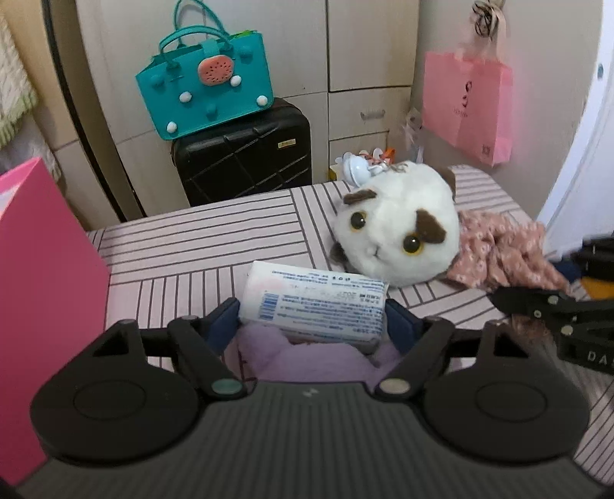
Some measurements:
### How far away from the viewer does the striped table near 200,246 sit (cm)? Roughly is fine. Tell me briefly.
Close to 21 cm.

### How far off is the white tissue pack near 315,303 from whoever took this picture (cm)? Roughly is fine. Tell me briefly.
It's 15 cm away.

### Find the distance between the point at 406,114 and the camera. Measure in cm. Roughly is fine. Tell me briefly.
Its depth is about 99 cm.

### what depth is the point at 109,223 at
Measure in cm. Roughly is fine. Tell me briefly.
I'd say 97 cm.

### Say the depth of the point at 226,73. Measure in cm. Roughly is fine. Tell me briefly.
54 cm.

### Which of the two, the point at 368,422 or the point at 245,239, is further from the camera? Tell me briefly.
the point at 245,239

